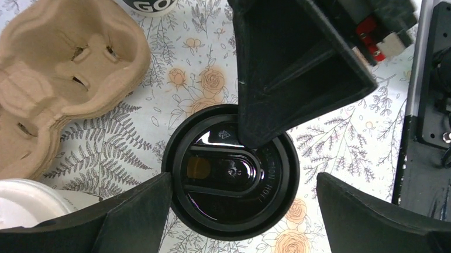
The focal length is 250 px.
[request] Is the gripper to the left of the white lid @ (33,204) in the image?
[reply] No
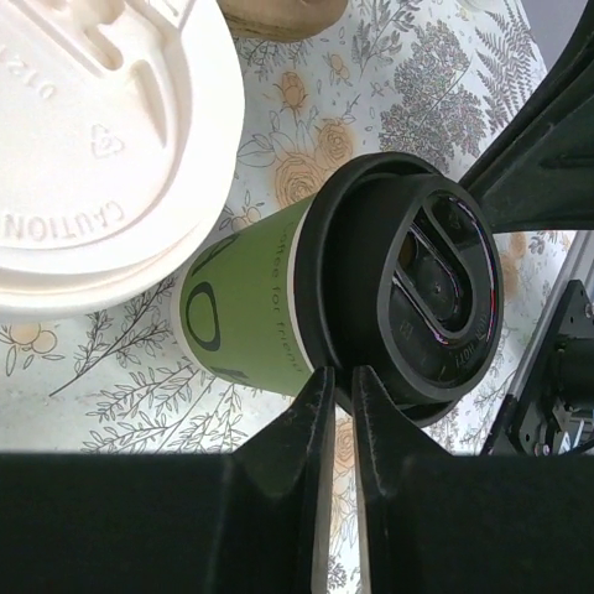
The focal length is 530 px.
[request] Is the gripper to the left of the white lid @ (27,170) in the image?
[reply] No
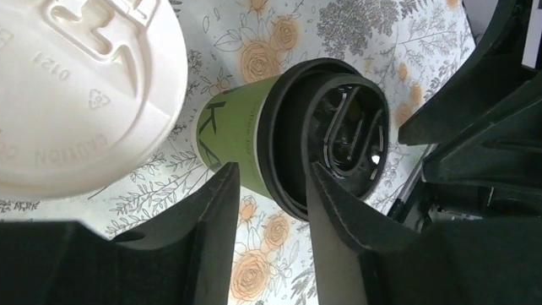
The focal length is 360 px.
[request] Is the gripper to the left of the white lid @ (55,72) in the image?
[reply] No
